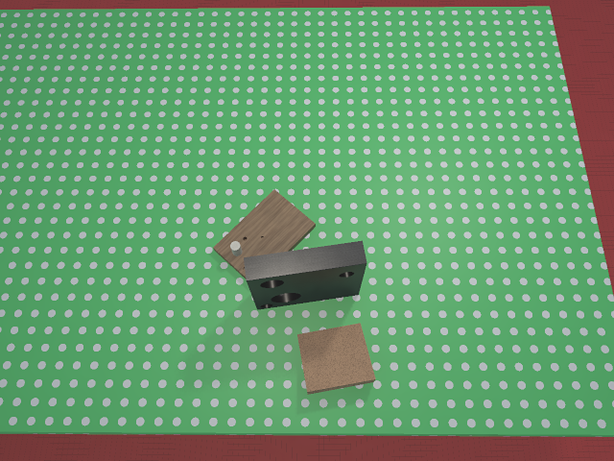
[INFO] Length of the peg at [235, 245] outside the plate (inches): 1
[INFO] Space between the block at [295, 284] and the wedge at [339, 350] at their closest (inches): 2
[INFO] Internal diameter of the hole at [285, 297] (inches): 2
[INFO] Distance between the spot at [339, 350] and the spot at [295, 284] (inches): 6
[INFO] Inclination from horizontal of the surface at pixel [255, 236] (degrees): 0
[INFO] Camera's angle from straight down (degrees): 23
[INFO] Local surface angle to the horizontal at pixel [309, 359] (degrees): 20
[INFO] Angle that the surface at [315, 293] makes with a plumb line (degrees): 0
